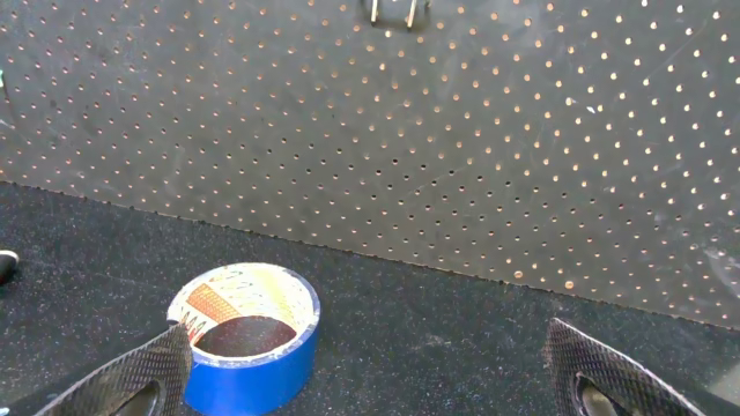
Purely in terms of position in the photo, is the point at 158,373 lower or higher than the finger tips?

lower

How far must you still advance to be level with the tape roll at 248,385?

2.7 in

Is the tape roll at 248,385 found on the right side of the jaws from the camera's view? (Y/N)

N

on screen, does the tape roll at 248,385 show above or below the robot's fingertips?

below

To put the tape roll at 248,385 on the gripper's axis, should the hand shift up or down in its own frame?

down

